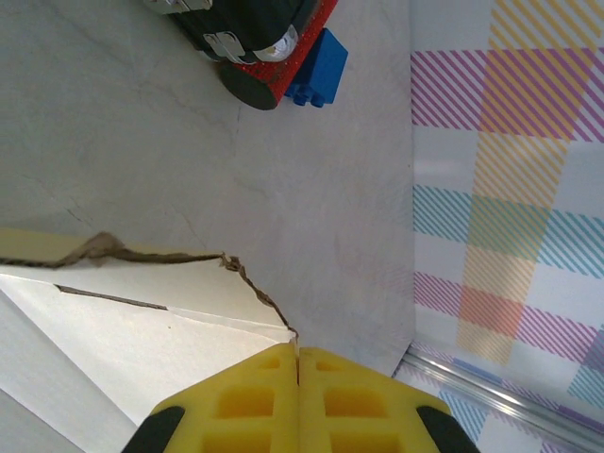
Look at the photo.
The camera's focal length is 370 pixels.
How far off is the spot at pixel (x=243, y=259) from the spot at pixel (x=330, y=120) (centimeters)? 14.1 centimeters
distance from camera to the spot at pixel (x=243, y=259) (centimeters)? 27.8 centimeters
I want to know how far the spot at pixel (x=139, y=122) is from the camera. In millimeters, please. 188 millimeters
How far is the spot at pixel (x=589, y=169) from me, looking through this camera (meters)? 0.375 meters
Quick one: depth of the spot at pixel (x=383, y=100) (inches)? 15.1 inches
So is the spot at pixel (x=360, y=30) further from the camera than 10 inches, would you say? Yes
